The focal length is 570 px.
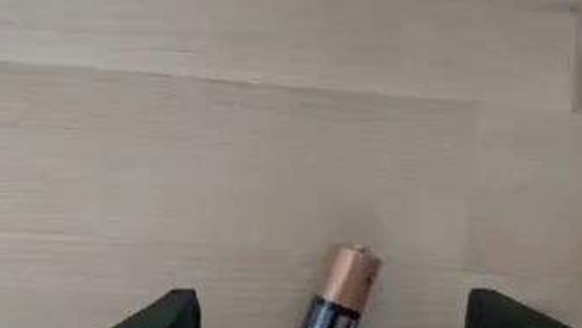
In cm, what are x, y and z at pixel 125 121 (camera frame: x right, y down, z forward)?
(-4.8, -1.2, 16.7)

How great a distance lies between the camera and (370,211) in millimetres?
163

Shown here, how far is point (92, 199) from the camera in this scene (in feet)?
0.54

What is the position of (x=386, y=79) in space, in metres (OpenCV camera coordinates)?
(0.027, -0.024, 0.167)

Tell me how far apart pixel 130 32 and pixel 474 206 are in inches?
4.37

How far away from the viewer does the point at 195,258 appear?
0.532 ft

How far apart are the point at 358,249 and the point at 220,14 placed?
0.08 m

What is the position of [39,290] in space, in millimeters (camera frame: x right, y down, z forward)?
(-73, 37, 162)

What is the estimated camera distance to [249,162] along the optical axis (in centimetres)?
16.5

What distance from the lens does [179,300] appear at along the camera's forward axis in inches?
3.63

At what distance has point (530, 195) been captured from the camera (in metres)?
0.16

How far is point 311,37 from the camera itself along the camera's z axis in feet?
0.55

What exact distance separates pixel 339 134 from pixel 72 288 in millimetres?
89

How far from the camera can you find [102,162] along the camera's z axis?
165mm

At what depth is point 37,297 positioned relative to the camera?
6.35 inches

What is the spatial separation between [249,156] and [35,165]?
0.06 metres

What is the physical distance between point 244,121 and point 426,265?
6.6 cm

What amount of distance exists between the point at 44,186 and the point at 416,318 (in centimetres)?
11.4
